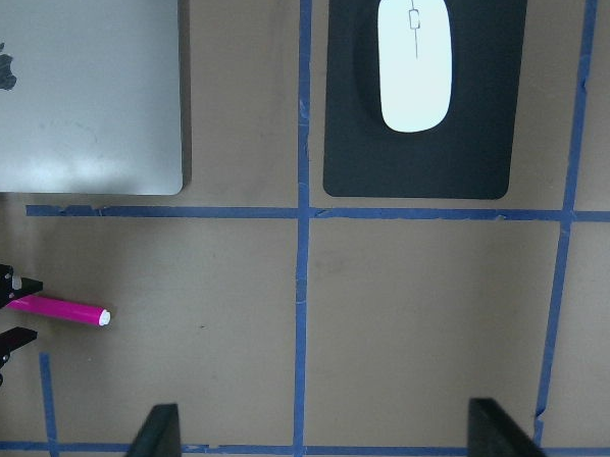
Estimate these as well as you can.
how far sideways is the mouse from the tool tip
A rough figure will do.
right: 88 millimetres
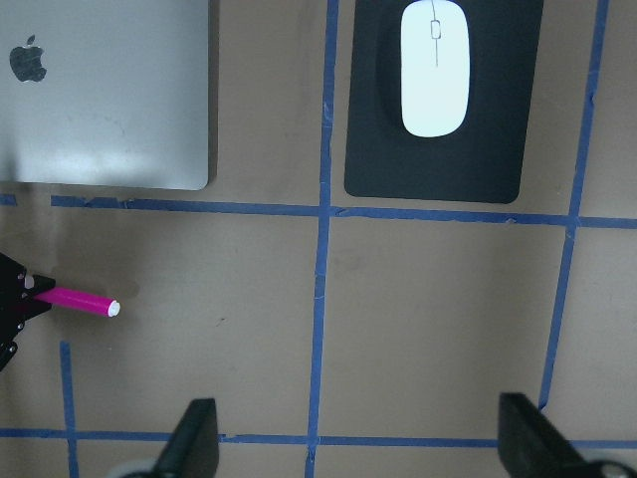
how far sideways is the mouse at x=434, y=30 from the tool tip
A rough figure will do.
right: 82 millimetres
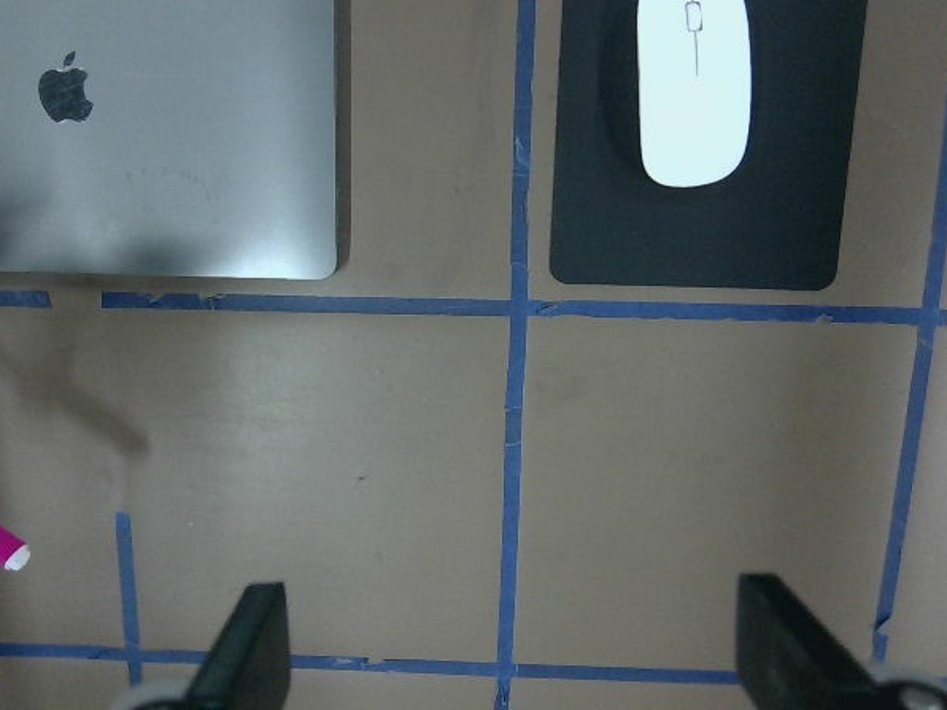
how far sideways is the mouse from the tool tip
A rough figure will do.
right: 114 millimetres
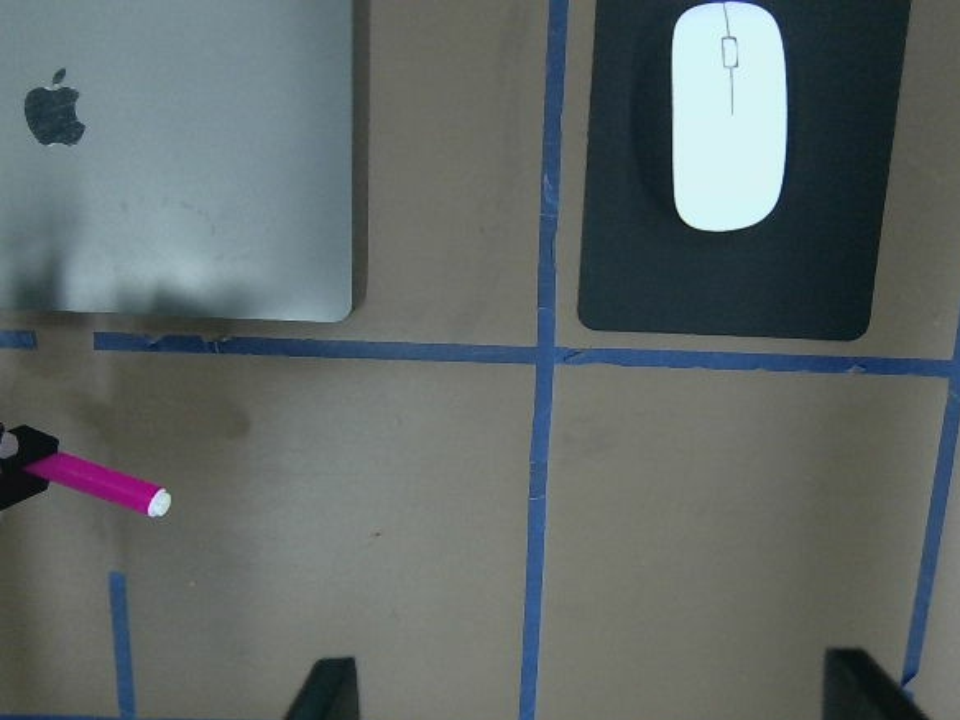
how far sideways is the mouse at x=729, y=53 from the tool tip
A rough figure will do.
right: 86 millimetres
